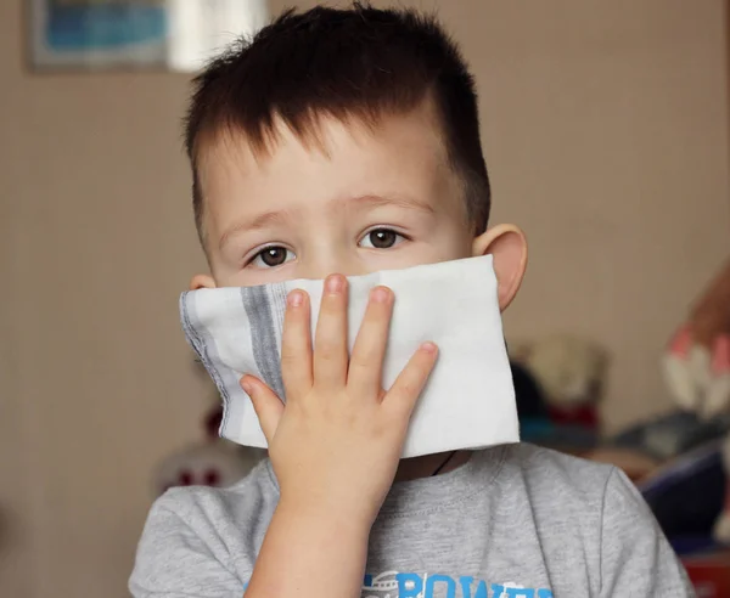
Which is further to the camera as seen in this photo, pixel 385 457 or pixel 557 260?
pixel 557 260

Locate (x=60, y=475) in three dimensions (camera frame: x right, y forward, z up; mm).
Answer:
(-900, 2881, -523)

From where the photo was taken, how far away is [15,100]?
2.87 metres

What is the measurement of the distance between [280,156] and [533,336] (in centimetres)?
216

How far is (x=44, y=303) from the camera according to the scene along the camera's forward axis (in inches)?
113

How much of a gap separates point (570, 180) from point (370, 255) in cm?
218

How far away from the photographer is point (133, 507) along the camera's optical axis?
2885mm

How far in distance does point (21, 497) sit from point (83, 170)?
98 centimetres

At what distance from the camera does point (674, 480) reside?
1.97 meters

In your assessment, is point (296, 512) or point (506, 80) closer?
point (296, 512)

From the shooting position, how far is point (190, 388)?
2889 millimetres

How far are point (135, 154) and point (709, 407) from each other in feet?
5.71

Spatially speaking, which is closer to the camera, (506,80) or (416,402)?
(416,402)

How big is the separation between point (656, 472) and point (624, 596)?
1254mm

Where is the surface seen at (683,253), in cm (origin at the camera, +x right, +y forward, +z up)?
(94, 288, 13)

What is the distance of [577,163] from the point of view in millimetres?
2889

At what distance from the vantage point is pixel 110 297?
2.88m

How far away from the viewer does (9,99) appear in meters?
2.87

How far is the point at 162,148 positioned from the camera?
2863 millimetres

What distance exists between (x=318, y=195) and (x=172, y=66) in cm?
223

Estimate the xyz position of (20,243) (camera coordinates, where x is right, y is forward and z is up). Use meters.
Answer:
(-1.01, 2.87, 0.16)
